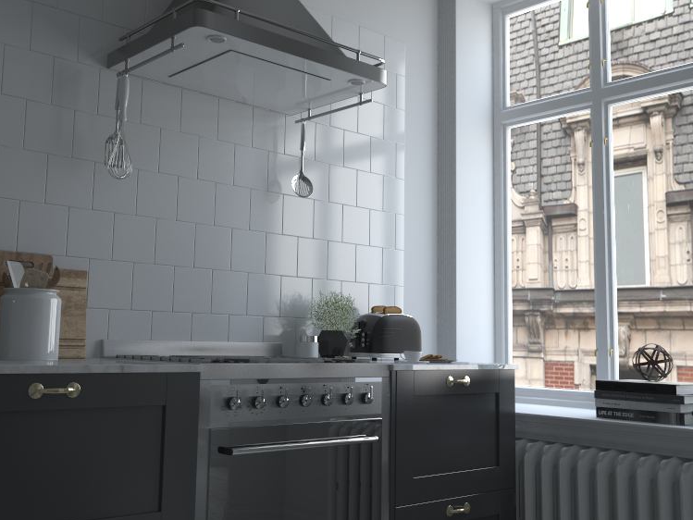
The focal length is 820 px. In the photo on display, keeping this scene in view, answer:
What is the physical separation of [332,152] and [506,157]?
107 centimetres

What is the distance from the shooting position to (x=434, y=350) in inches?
155

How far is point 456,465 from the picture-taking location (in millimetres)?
3043

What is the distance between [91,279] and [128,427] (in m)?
0.76

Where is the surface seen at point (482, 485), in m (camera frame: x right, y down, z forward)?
(0.51, 0.84, 3.12)

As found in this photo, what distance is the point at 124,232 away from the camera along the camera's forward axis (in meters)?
2.83

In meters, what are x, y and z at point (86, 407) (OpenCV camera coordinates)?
(-0.66, 0.37, 2.05)

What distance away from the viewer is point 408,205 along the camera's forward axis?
387 cm

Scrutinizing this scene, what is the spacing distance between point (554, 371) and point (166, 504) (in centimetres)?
225

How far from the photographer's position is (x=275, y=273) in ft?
10.8

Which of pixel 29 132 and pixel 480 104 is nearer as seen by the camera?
pixel 29 132

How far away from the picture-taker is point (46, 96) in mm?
2663

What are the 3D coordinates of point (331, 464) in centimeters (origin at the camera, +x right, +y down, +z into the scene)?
(-5, 65, 262)

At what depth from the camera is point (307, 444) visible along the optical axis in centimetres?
251

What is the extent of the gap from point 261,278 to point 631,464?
1.53 metres

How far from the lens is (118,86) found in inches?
107

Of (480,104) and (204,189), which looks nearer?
(204,189)

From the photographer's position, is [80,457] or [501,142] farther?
[501,142]

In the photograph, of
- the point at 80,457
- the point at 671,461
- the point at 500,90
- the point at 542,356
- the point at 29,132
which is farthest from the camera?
the point at 500,90

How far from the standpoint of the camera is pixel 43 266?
8.48ft

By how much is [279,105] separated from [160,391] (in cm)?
145

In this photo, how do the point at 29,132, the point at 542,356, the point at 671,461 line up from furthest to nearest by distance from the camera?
1. the point at 542,356
2. the point at 671,461
3. the point at 29,132

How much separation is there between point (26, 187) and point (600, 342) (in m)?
2.50
